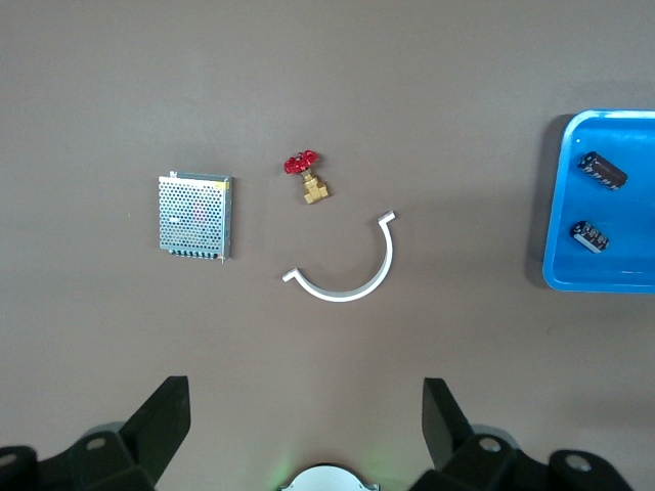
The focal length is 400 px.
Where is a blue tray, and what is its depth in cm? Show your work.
Position in the image: (572, 267)
Edges: (598, 109), (598, 292)
Size in the image = 292 - 109 = 183 px
Physical size: about 26.7 cm
Distance from the camera = focal length * physical size / size in the image = 400 * 26.7 / 183 = 58.4 cm
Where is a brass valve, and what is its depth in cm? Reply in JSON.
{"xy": [310, 180], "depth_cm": 58.3}
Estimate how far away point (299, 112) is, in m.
0.586
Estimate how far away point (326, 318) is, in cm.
66.1
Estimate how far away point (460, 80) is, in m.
0.568
